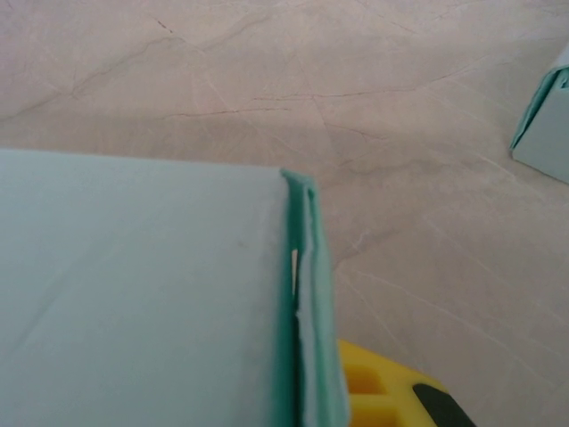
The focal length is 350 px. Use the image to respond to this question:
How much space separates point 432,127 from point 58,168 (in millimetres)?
178

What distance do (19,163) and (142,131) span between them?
0.068m

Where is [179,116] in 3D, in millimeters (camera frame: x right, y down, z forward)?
(-54, -50, 180)

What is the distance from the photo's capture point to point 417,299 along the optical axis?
121mm

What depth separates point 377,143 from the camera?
148mm

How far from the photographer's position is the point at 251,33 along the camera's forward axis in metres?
0.192

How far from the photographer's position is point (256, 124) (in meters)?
0.166

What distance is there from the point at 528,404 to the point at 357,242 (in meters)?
0.070

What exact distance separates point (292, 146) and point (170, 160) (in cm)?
6.0

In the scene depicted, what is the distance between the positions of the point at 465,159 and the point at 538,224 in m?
0.034

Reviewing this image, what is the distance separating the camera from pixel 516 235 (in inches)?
4.79

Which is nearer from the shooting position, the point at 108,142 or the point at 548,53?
the point at 548,53

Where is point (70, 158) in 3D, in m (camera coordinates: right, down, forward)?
(-0.111, -0.029, 0.179)

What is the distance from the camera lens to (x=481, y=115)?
14.2 cm

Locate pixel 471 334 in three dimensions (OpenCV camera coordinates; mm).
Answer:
(61, 39, 113)

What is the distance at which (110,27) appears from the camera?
0.738ft

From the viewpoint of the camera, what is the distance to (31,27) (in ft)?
0.808

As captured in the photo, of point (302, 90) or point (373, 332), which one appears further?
point (302, 90)

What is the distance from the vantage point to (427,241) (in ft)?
0.419

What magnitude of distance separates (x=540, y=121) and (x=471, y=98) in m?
0.041

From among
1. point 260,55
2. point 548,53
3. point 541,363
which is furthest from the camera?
point 260,55

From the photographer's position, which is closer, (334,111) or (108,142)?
(334,111)

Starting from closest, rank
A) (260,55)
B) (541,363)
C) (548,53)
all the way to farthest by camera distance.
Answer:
1. (541,363)
2. (548,53)
3. (260,55)
